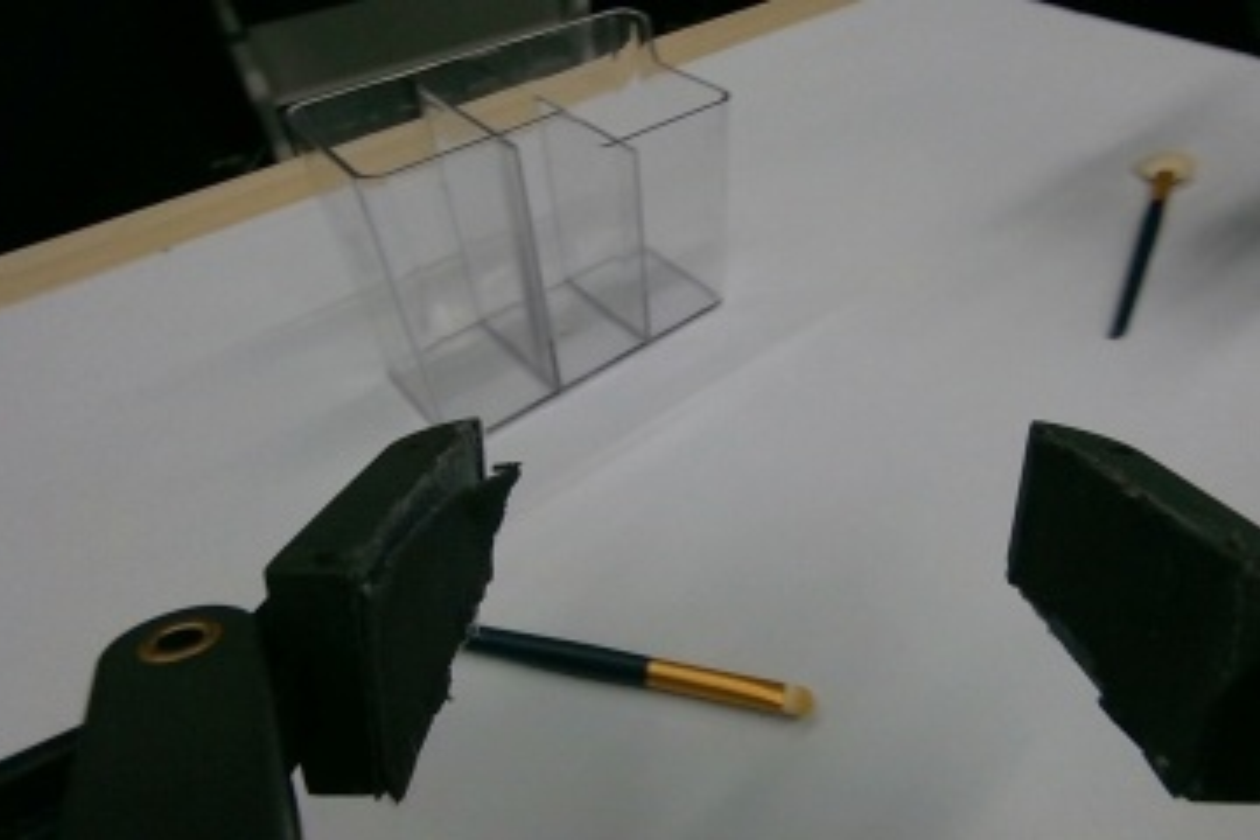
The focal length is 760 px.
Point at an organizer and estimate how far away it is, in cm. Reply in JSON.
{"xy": [519, 166], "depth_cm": 20.8}
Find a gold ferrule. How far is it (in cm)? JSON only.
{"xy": [677, 677], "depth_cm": 19.4}
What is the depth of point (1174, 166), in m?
0.380
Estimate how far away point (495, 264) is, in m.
0.225
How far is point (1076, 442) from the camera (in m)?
0.087
